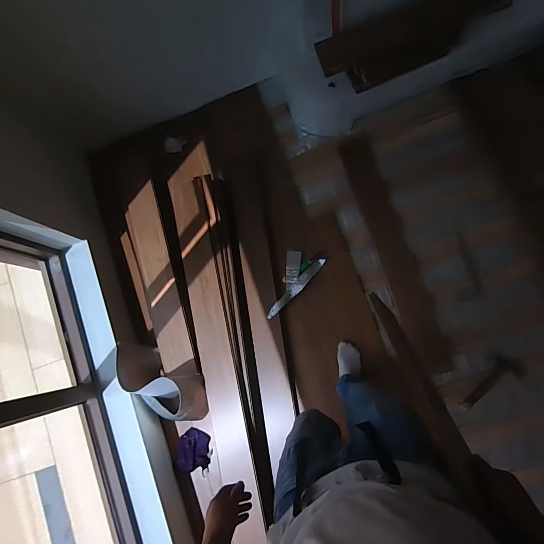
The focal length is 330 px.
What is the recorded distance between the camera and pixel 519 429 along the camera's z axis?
3.731ft

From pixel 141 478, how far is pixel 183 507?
0.740ft

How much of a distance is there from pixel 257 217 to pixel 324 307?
1.561ft

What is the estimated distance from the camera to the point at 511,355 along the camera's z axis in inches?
47.94

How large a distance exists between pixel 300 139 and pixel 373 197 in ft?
1.385

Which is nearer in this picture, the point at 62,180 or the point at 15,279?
the point at 62,180

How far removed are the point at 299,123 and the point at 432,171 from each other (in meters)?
0.605

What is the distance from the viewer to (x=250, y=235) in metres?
1.424

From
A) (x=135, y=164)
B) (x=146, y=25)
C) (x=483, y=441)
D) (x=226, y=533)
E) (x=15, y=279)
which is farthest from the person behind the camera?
(x=15, y=279)

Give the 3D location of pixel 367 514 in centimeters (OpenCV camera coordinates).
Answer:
(10.8, 27.4, 33.7)

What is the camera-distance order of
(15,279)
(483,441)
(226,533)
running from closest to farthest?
(226,533)
(483,441)
(15,279)

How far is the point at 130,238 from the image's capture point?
1.461 m

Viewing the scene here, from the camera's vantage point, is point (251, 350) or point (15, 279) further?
point (15, 279)

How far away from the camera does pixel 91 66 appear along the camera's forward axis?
134.3 cm

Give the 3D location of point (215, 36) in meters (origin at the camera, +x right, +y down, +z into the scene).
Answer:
(-0.228, -0.957, 1.466)

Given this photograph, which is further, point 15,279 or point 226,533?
point 15,279

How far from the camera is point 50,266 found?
4.369 ft

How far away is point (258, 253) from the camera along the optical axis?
1.407m

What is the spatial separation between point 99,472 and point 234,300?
0.846 meters

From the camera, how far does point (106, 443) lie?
48.06 inches

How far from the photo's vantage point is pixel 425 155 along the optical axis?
1.390 metres

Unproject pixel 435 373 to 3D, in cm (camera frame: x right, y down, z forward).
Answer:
(66.4, 41.3, 126.0)

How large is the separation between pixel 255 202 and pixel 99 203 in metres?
0.696
